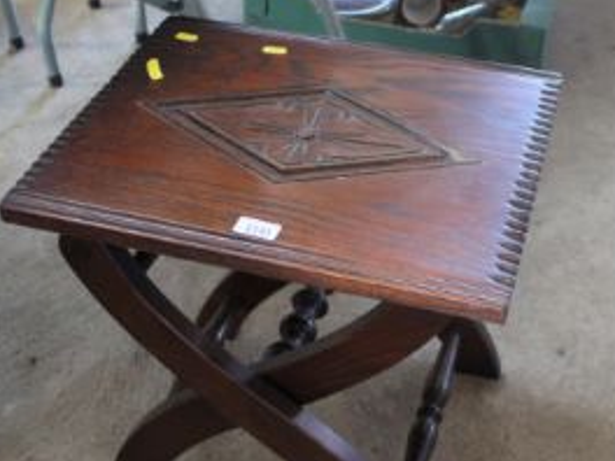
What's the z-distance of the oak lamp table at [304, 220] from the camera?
~114 cm
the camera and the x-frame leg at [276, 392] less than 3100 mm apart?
yes
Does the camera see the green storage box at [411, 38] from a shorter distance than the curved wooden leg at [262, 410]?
no
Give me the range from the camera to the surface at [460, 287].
~109 cm
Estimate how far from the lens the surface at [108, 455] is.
~147 cm
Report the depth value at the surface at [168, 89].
~130 cm
